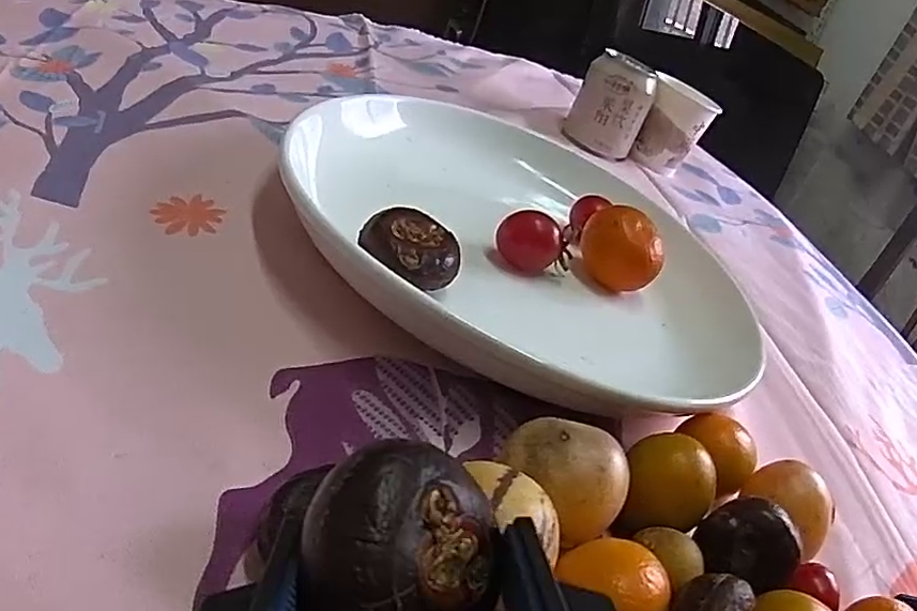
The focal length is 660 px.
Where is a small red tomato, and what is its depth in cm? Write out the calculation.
Pixel: (531, 239)
Edge pixels: (495, 242), (562, 242)
Apparent span = 562 − 495 = 67 px
Actual span ≈ 3.2 cm
Depth = focal length × actual span ÷ apparent span = 660 × 3.2 ÷ 67 = 31.5 cm
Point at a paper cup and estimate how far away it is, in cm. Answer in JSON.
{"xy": [679, 118], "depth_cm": 53.0}
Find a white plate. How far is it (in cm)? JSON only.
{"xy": [679, 345], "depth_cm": 32.1}
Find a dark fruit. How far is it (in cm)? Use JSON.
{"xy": [394, 591], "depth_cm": 9.7}
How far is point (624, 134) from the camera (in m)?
0.537
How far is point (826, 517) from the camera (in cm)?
21.2
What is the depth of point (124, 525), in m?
0.160
